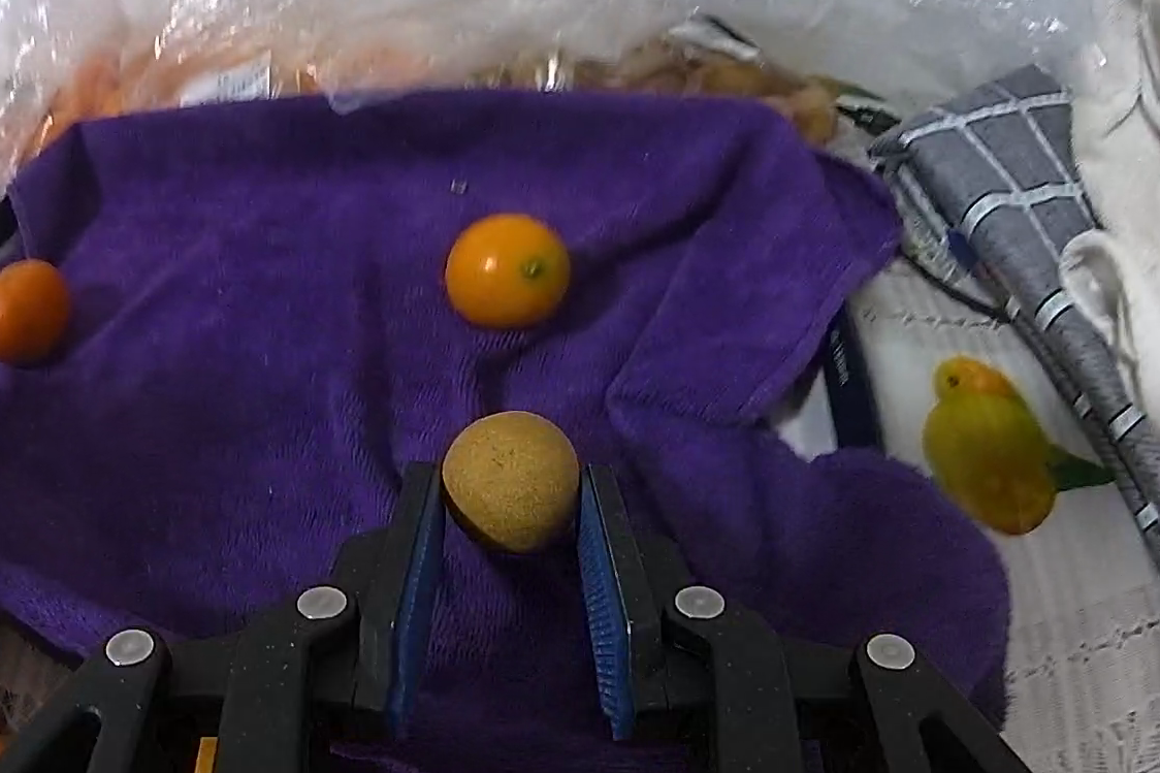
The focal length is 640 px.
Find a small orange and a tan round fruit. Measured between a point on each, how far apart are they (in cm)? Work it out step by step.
Small orange: pixel (507, 269), depth ≈ 16.3 cm
Tan round fruit: pixel (511, 481), depth ≈ 11.0 cm
Offset in the image plane ≈ 4.1 cm
Depth offset = 16.3 - 11.0 = 5.3 cm
Total distance = sqrt(offset in the image plane^2 + depth offset^2) = sqrt(4.1^2 + 5.3^2) = 6.7 cm
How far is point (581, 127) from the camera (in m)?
0.219
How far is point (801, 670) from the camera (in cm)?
6.6
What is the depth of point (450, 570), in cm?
13.0
